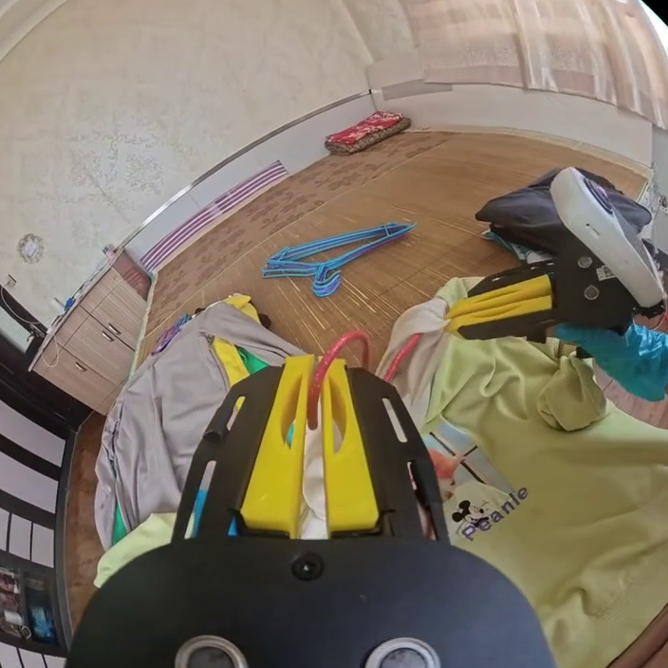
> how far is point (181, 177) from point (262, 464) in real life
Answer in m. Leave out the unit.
2.070
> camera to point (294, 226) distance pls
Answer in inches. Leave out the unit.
42.0
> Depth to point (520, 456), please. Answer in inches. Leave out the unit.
10.6
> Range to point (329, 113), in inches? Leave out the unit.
65.1
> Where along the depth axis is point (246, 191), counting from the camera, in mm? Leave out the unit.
1714
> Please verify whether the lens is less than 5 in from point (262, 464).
Yes
